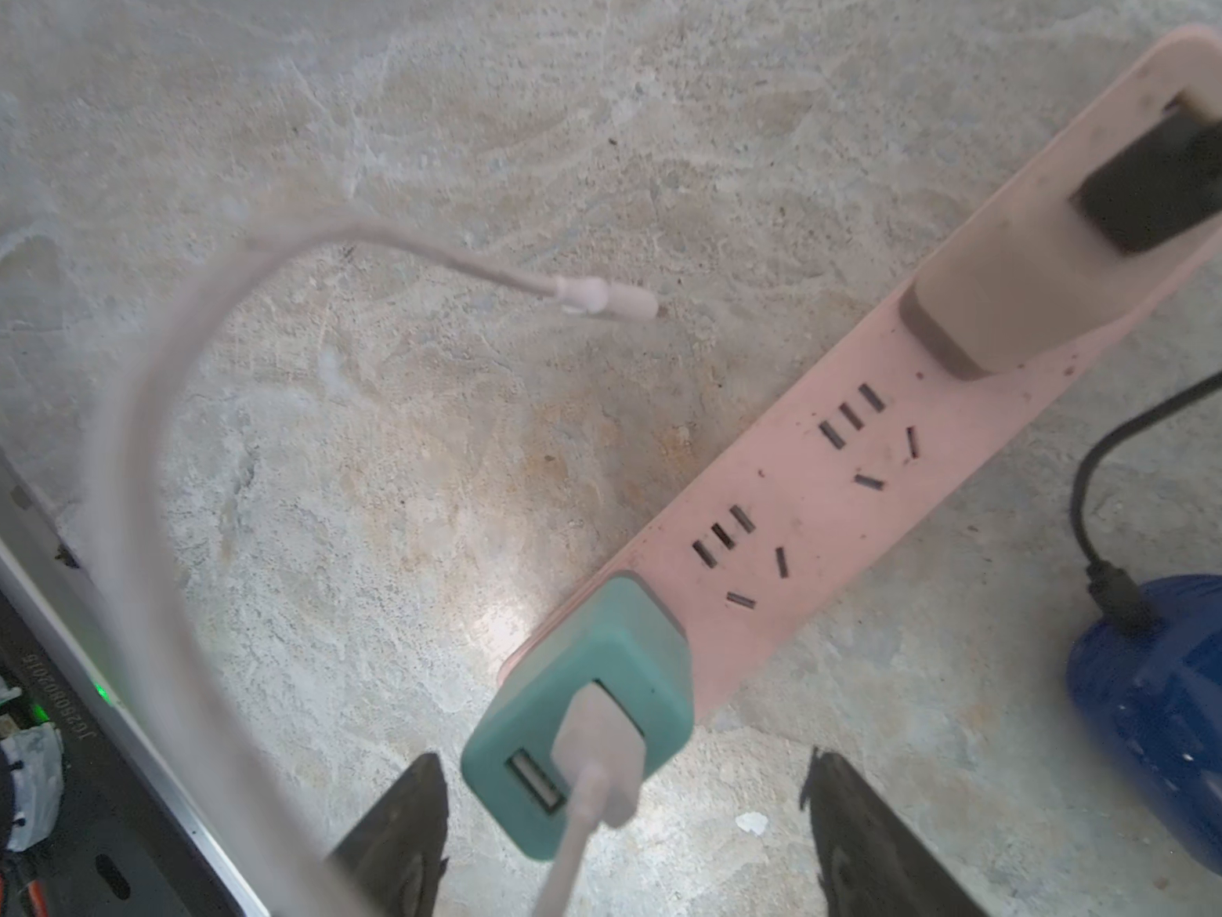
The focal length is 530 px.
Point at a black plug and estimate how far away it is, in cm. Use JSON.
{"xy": [1179, 174], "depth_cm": 6.9}
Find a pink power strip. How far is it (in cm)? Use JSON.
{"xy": [876, 435], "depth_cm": 13.1}
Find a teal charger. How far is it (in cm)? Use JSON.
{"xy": [620, 647], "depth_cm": 9.2}
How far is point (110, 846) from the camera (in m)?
0.170
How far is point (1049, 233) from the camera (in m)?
0.083
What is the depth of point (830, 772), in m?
0.084
